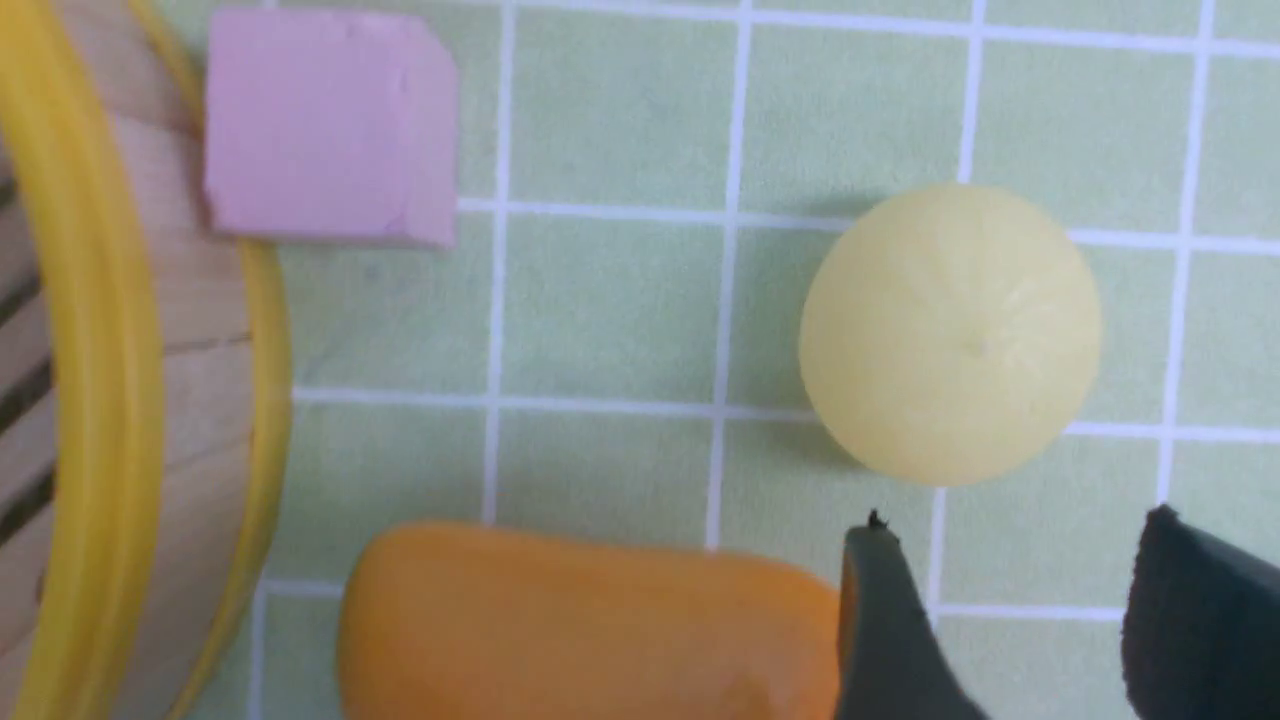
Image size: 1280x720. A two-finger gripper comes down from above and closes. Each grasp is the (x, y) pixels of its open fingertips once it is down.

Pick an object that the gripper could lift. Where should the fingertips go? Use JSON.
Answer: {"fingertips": [[903, 525], [928, 137]]}

